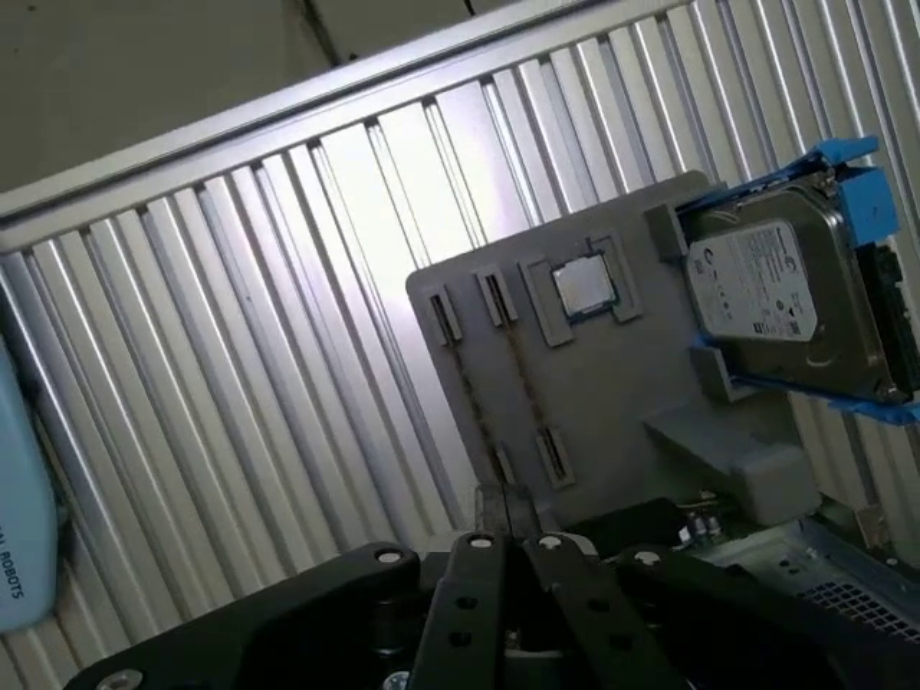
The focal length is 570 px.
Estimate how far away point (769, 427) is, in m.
0.379
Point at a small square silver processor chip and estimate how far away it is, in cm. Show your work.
Position in the image: (585, 285)
Edges: (575, 259), (593, 310)
Span in the image = √((593 − 575)² + (310 − 259)²) = 54 px
True span ≈ 3.4 cm
Distance = focal length × true span / span in the image = 570 × 3.4 / 54 = 35.9 cm
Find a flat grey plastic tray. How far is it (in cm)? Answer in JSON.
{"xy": [618, 390], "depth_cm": 37.0}
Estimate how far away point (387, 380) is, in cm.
37.3
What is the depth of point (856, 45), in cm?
36.2
